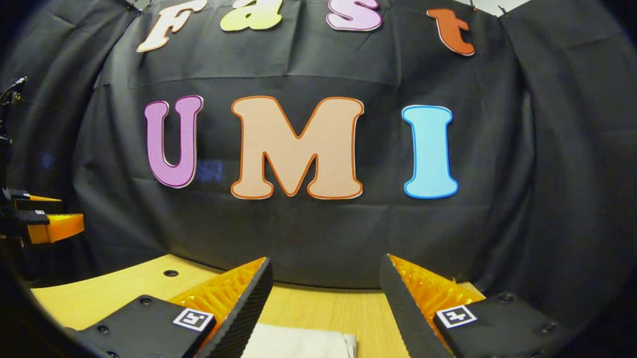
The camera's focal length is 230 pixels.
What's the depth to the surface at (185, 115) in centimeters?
63.7
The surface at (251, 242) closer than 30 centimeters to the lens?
No.
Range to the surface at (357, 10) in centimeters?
61.5
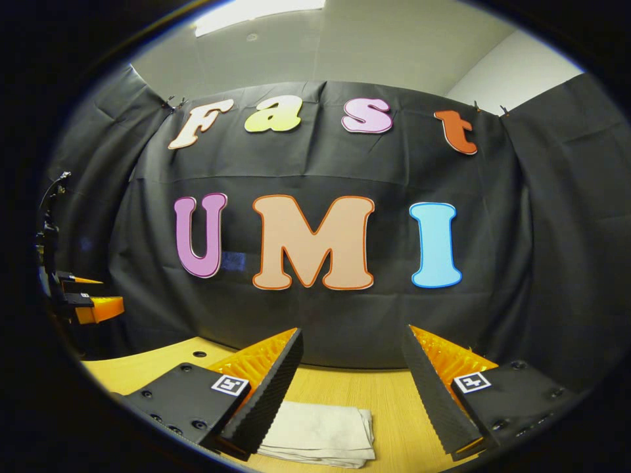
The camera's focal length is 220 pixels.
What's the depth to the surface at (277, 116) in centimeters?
76.7
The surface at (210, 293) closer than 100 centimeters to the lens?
Yes.
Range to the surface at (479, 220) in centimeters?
56.3
